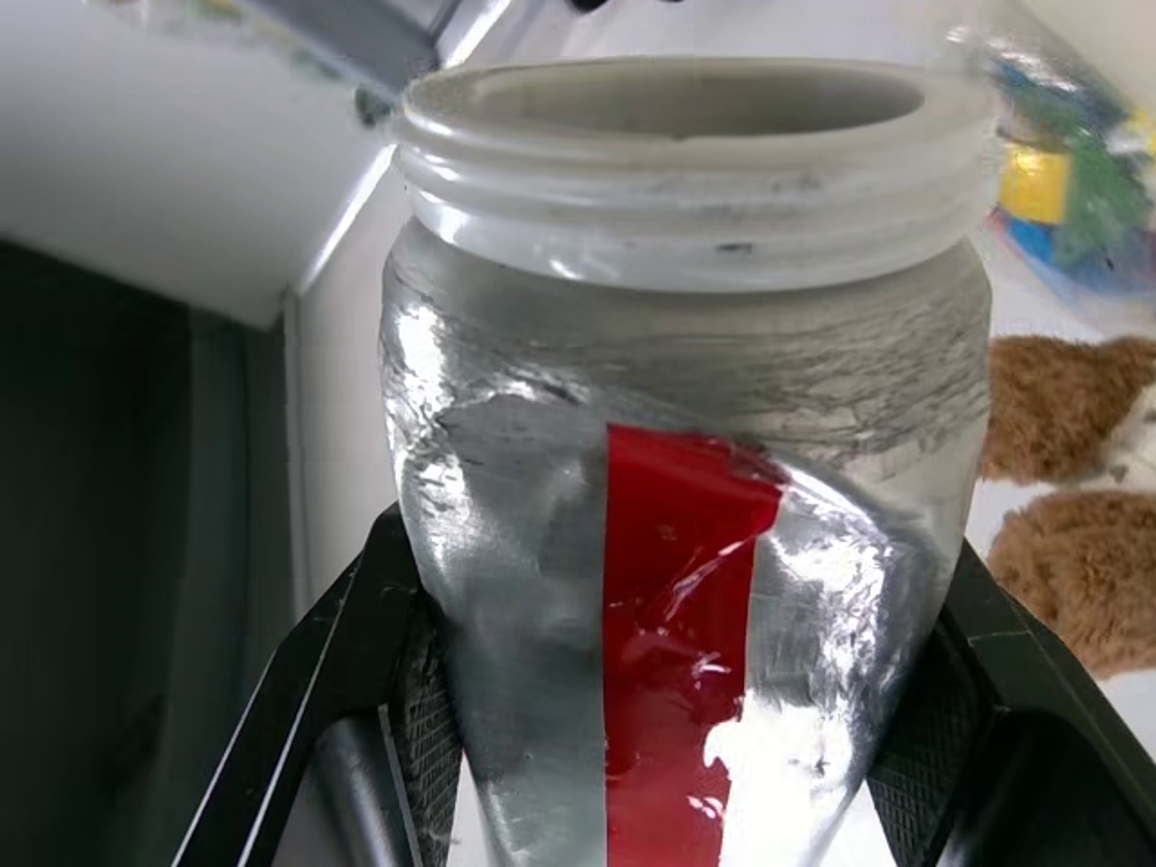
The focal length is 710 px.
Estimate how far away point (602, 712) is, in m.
0.063
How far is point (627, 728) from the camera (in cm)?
6.3
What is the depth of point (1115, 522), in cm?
23.6
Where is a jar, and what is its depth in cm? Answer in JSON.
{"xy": [685, 542], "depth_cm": 5.5}
